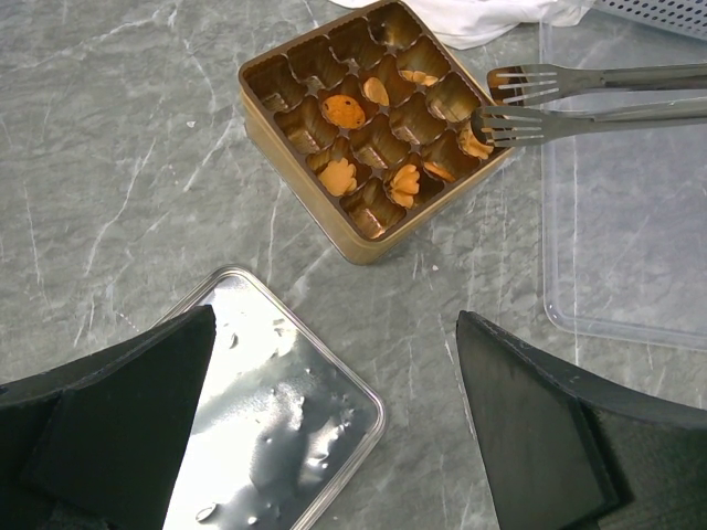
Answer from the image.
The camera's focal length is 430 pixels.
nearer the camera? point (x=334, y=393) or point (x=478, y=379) point (x=478, y=379)
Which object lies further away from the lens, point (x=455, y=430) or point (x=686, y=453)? point (x=455, y=430)
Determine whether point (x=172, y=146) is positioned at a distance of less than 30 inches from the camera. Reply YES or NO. YES
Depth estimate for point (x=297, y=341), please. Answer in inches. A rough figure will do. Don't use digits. fourteen inches
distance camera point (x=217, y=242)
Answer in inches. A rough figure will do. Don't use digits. fourteen inches
